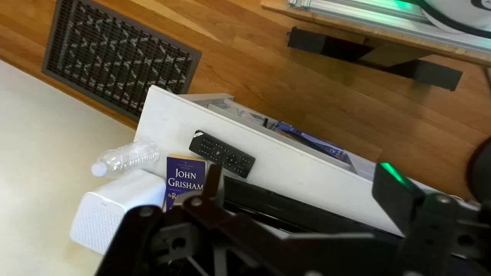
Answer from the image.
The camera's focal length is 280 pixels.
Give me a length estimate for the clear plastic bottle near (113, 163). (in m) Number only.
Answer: 0.178
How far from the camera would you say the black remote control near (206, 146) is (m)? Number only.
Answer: 0.687
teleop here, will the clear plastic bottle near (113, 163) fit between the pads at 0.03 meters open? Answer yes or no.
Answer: No.
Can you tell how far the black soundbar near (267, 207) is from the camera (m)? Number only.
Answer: 0.628
